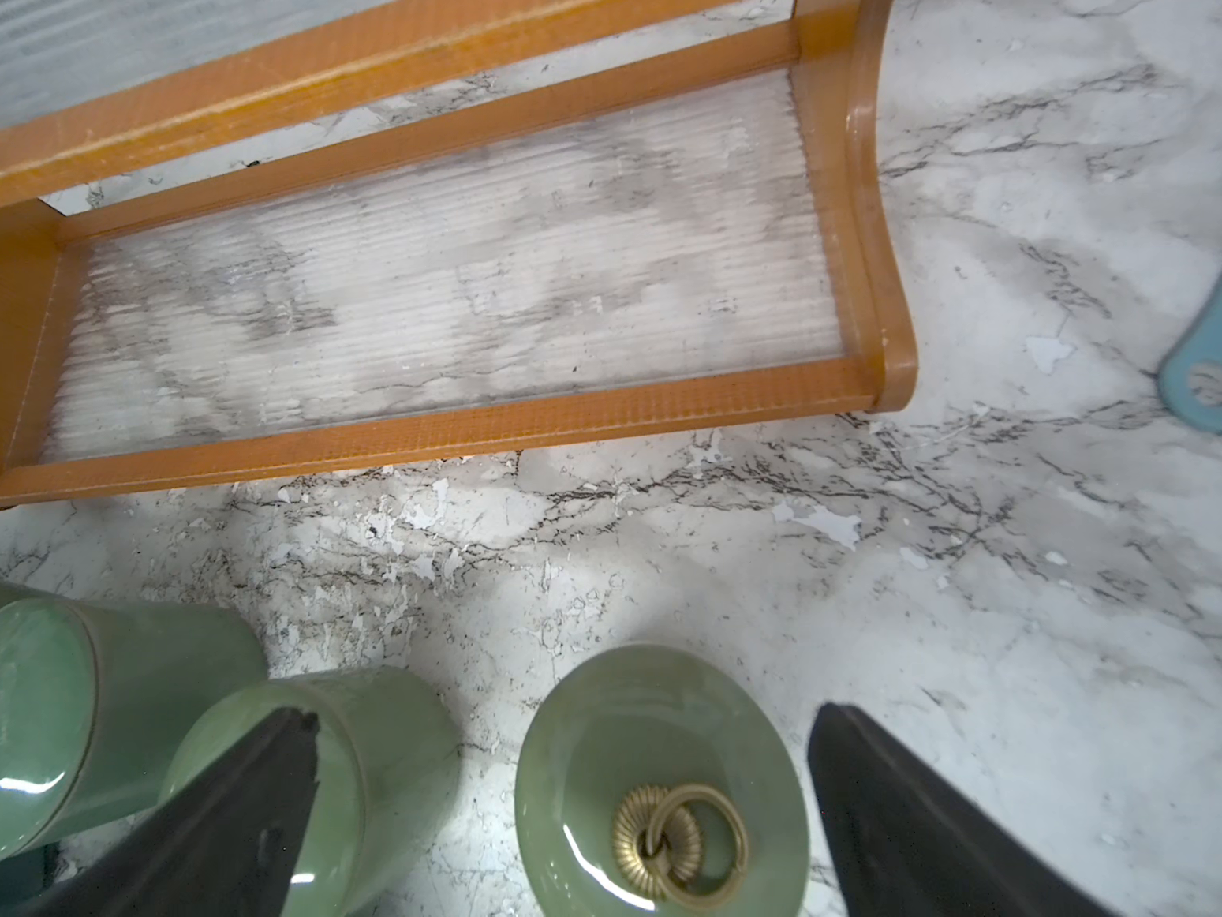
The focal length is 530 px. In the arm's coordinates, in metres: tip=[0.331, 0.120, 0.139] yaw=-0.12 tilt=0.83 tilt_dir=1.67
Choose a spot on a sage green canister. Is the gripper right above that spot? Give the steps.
Sage green canister: pixel (69, 694)
Spot straight below the gripper: (592, 712)
Offset right in the picture ≈ -0.167 m
Offset up in the picture ≈ 0.000 m
Picture right, in the arm's axes = (cos(yaw), sin(yaw)) = (cos(-0.12), sin(-0.12)) = (0.993, -0.120)
Picture up, in the arm's axes = (-sin(yaw), cos(yaw)) = (0.120, 0.993)
Move = offset right · picture right + offset up · picture up = -0.167 · (0.993, -0.120) + 0.000 · (0.120, 0.993) = (-0.166, 0.020) m
Target = tip + move = (0.331, 0.120) + (-0.166, 0.020) = (0.165, 0.140) m
Distance to move = √((-0.166)² + 0.020²) = 0.167 m
Lined up (within 0.02 m)? 0.167 ≥ 0.02, so no
